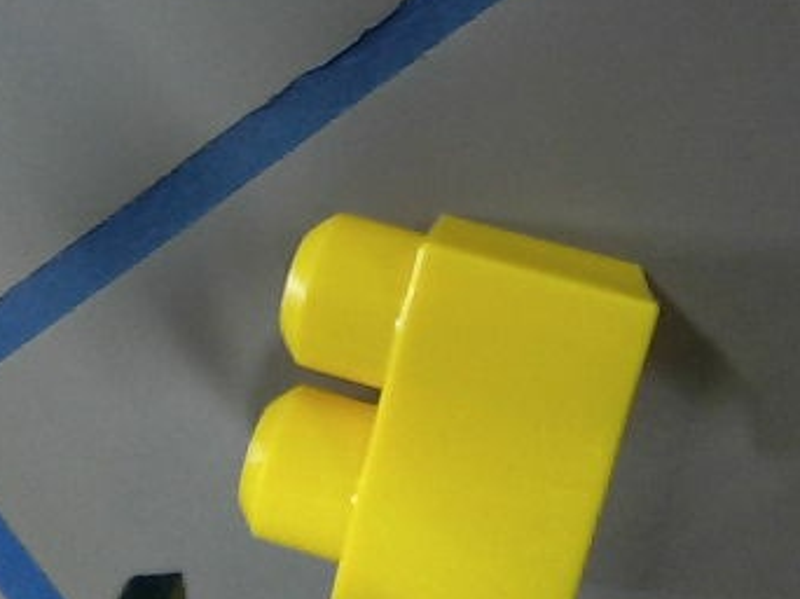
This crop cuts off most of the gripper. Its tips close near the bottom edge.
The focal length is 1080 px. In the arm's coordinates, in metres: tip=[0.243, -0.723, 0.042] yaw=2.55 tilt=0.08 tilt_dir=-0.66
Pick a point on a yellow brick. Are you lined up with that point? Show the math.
Yellow brick: pixel (469, 438)
Spot straight below the gripper: (523, 560)
Error right in the image ≈ -0.008 m
Error up in the image ≈ 0.020 m
Image right, in the arm's axes = (cos(yaw), sin(yaw)) = (cos(2.55), sin(2.55)) = (-0.830, 0.558)
Image up, in the arm's axes = (-sin(yaw), cos(yaw)) = (-0.558, -0.830)
Move = error right · image right + error up · image up = -0.008 · (-0.830, 0.558) + 0.020 · (-0.558, -0.830) = (-0.005, -0.021) m
Goal = tip + move = (0.243, -0.723) + (-0.005, -0.021) = (0.238, -0.744) m
Length of the move = √((-0.005)² + (-0.021)²) = 0.022 m
Lined up (within 0.02 m)? 0.022 ≥ 0.02, so no
